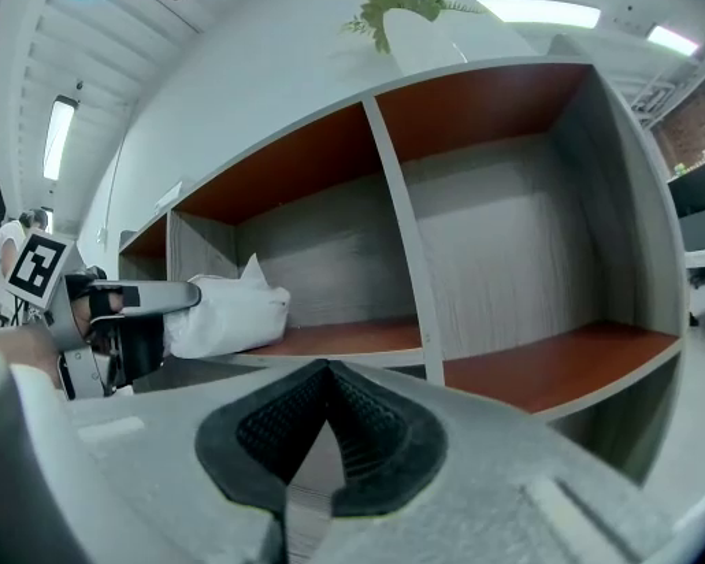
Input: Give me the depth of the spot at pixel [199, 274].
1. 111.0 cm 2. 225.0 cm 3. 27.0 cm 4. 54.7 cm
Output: 3
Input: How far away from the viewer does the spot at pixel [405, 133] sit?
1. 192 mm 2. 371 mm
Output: 1
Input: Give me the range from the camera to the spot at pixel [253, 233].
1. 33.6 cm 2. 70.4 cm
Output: 1
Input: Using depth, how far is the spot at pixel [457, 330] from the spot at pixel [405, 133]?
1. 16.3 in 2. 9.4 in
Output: 2
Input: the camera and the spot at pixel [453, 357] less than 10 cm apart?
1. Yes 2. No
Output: 2
